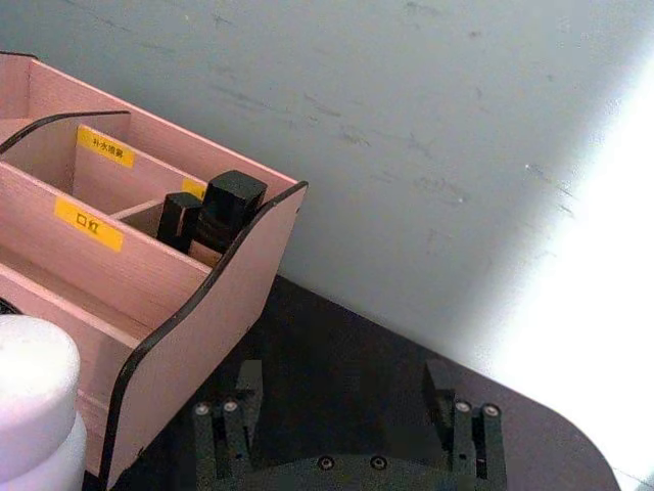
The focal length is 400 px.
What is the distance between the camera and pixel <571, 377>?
40.5 centimetres
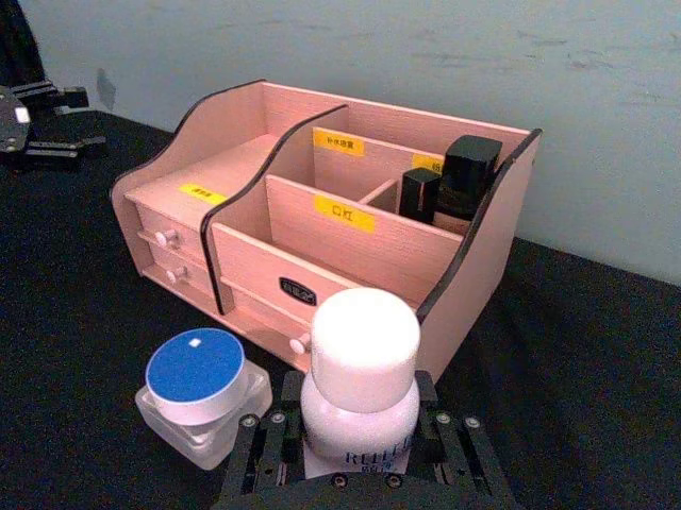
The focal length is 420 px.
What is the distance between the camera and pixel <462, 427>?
13.8 centimetres
